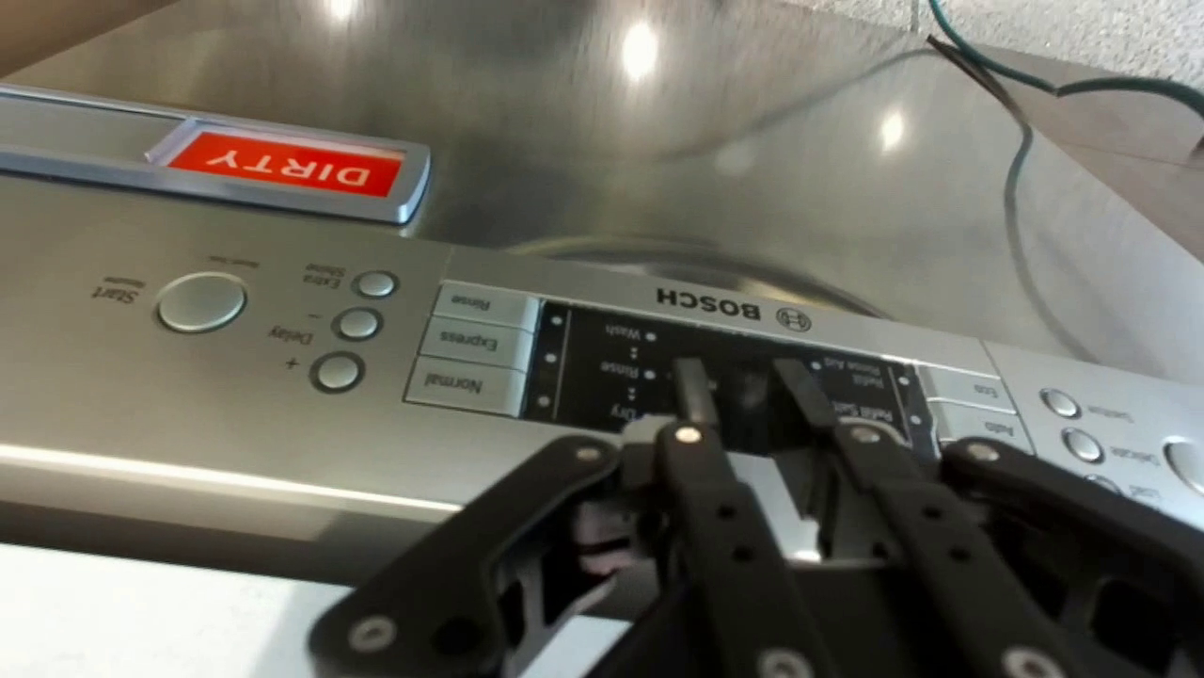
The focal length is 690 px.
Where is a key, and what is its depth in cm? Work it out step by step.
Pixel: (475, 346)
Edges: (425, 334), (528, 352)
Size in the image = sqrt((528 - 425)**2 + (352 - 334)**2) = 105 px
Real size ~ 2.8 cm
Distance from the camera = focal length * real size / size in the image = 690 * 2.8 / 105 = 18.4 cm
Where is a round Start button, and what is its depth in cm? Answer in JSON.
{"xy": [201, 303], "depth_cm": 18.5}
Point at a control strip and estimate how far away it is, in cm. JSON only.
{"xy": [226, 405], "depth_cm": 16.7}
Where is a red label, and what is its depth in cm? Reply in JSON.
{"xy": [286, 163], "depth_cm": 24.7}
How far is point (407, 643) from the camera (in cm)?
8.0
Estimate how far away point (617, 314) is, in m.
0.209
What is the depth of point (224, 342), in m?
0.178
